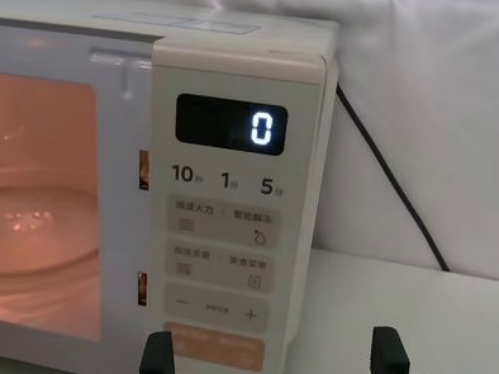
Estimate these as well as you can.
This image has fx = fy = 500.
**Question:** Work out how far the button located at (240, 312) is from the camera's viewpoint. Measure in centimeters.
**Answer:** I'd estimate 26.8 centimeters.

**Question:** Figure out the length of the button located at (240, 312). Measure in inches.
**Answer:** Around 2.2 inches, longest side.

